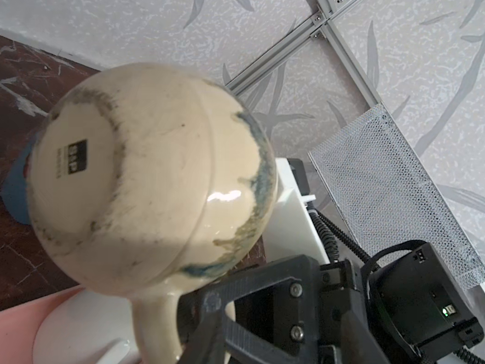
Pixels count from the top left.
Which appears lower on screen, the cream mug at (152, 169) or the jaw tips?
the jaw tips
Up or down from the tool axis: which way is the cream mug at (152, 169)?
up
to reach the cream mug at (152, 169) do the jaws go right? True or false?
false
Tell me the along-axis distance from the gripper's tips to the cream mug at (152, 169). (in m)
~0.030 metres
